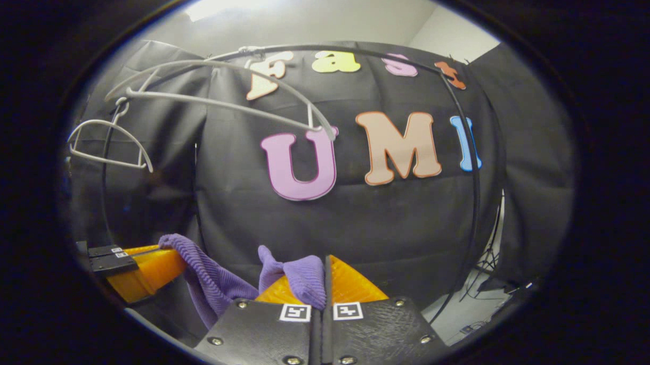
<question>Is the point at [358, 292] more than 40 mm from where the picture was taken? Answer yes or no.</question>
<answer>Yes</answer>
<question>How far does the camera sit from the point at [203, 146]?</question>
<answer>About 587 mm</answer>
<question>I want to know how far the point at [239, 148] is from the camera.</question>
<answer>About 630 mm</answer>
